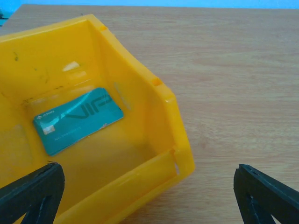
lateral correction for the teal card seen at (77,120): left
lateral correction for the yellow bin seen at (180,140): right
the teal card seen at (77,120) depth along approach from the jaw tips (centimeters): 10
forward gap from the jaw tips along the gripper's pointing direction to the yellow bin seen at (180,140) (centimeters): 4
